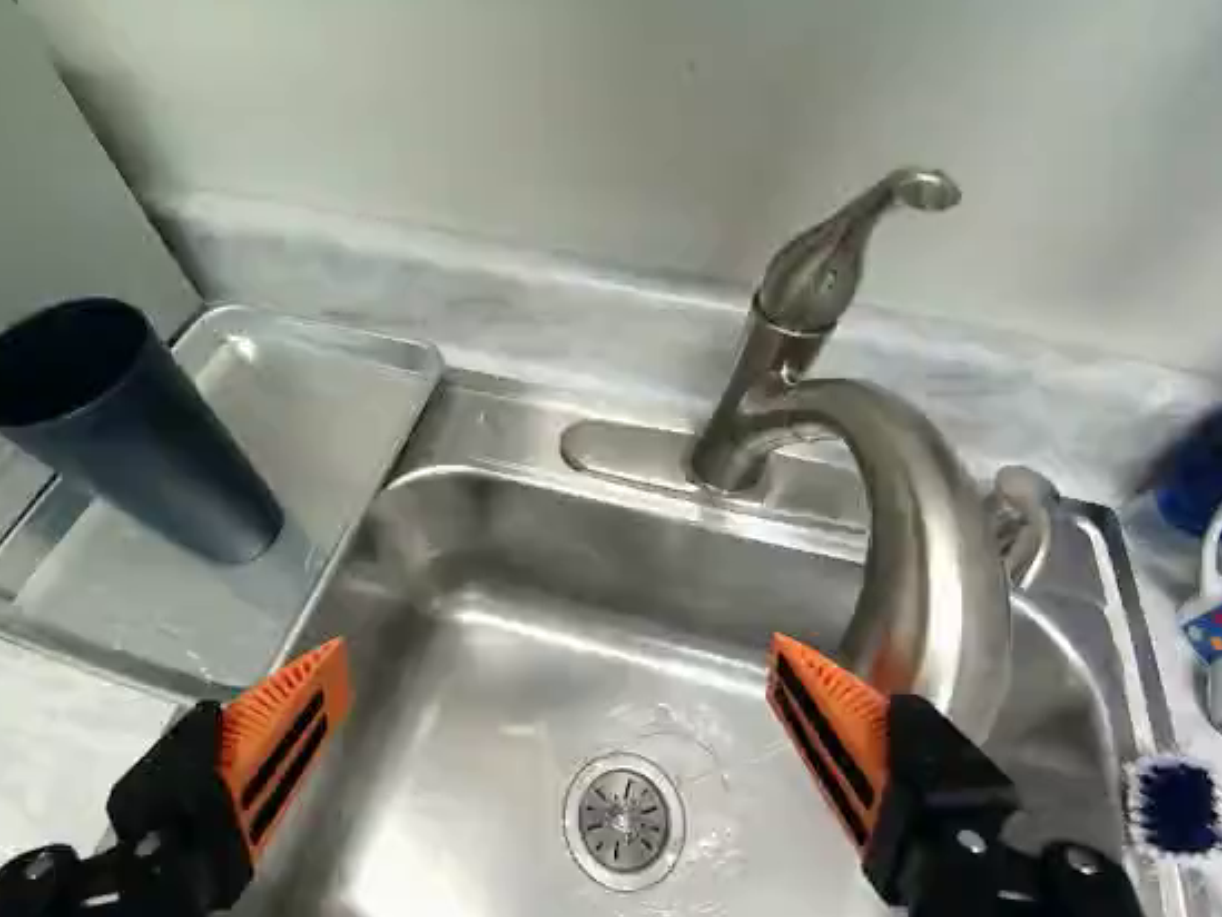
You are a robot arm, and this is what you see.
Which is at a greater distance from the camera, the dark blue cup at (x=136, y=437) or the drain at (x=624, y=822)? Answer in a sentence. Checking the dark blue cup at (x=136, y=437) against the drain at (x=624, y=822), the farther from the camera turns out to be the drain.
